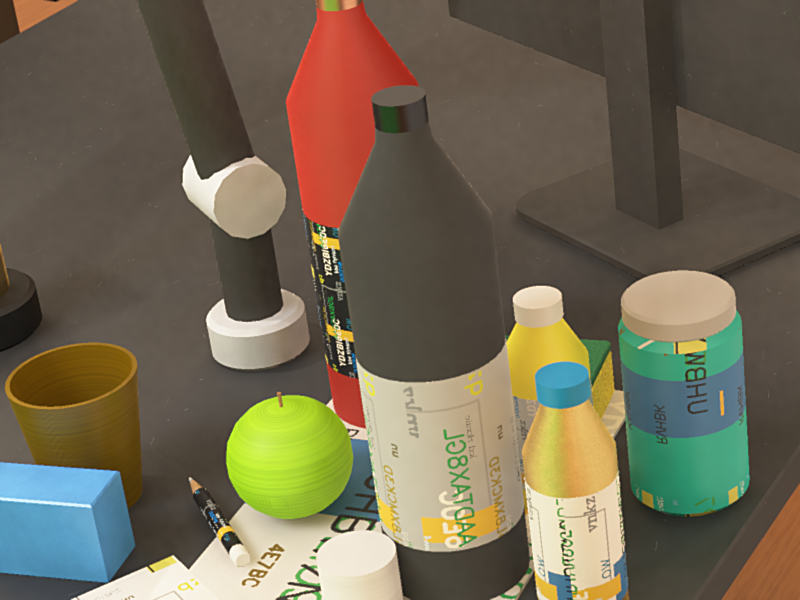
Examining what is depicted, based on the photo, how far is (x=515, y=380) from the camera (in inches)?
49.85

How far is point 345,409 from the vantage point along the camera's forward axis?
1.430 meters

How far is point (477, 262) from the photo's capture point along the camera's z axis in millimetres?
1139

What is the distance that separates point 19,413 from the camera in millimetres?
1331

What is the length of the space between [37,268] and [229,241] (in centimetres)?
30.1

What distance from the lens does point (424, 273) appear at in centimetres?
112.6

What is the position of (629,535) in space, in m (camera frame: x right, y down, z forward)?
(0.142, 0.146, 1.276)

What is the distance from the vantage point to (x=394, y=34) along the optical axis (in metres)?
2.135

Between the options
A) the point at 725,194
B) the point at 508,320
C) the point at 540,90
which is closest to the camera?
the point at 508,320

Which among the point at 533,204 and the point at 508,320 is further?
the point at 533,204

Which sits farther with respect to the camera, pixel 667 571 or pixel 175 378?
pixel 175 378

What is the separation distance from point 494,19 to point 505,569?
0.685 metres

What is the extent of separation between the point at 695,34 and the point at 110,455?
0.549 m

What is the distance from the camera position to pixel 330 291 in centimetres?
138.5

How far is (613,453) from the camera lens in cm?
115.4

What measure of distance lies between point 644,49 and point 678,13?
3.7 cm

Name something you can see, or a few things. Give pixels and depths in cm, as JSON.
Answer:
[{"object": "pen", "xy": [220, 525], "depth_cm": 131.8}, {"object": "bottle", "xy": [573, 492], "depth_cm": 114.7}]

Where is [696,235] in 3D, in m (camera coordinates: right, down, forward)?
(0.233, -0.051, 1.613)
